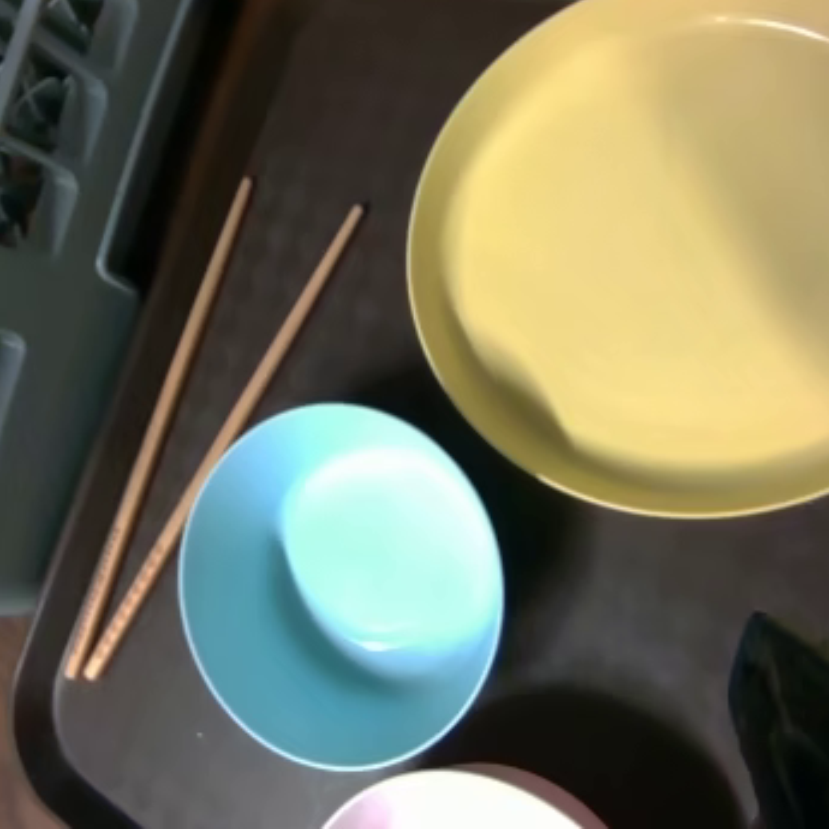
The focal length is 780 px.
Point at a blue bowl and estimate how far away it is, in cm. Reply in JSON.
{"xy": [340, 575], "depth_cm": 30.7}
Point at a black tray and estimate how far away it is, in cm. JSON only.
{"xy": [361, 51], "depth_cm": 33.4}
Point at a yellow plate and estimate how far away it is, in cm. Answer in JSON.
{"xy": [724, 229], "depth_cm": 26.4}
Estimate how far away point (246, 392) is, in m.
0.334
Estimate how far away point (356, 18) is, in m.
0.337
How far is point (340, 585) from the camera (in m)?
0.307
